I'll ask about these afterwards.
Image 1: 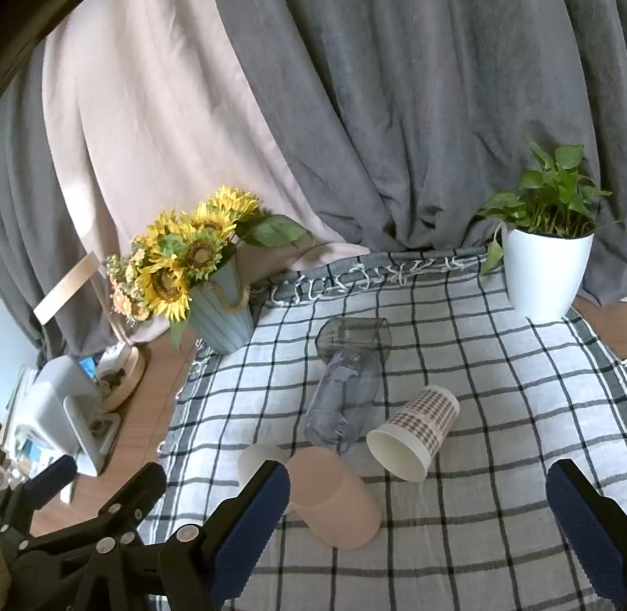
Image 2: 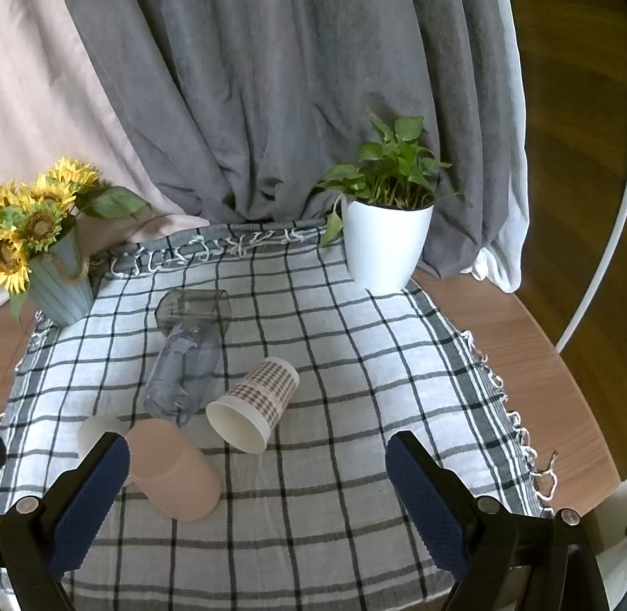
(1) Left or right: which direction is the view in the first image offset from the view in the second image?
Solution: left
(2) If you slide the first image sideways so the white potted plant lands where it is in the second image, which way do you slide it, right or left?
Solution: left
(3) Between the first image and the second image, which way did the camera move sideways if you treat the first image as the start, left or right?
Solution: right
